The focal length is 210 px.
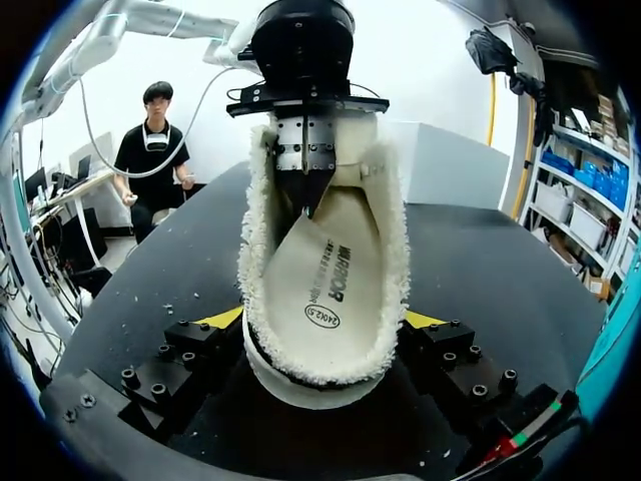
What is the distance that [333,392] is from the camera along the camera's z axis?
0.208 feet

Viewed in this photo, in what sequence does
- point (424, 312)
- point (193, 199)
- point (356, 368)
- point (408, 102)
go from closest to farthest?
point (356, 368), point (424, 312), point (193, 199), point (408, 102)

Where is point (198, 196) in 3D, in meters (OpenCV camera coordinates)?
(-0.216, -0.072, 0.327)

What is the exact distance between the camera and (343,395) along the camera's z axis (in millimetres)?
66

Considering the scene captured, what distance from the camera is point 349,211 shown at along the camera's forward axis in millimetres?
155

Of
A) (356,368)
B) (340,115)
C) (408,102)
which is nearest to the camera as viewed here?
(356,368)

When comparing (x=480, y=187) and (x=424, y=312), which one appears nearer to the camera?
(x=424, y=312)

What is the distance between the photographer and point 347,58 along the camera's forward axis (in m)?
0.114

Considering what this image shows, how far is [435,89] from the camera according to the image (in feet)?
3.530

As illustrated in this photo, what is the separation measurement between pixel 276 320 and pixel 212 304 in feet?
0.248

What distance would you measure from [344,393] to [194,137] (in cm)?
169.4

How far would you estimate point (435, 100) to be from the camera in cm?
113.1

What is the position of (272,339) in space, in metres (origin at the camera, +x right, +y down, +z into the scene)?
(-0.018, 0.038, 0.071)

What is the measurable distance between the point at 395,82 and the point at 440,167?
1.300 m

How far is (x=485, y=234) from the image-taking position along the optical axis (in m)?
0.258

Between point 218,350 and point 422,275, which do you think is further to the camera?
point 422,275

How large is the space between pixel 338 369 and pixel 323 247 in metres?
0.078

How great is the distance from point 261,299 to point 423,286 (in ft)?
0.448

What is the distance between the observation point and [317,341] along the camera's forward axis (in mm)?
82

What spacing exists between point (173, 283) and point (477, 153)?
49.9cm

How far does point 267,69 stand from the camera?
12.1 cm

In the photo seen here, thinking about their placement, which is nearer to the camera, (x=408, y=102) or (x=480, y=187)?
(x=480, y=187)

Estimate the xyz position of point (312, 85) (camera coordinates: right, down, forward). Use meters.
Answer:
(-0.006, -0.120, 0.137)
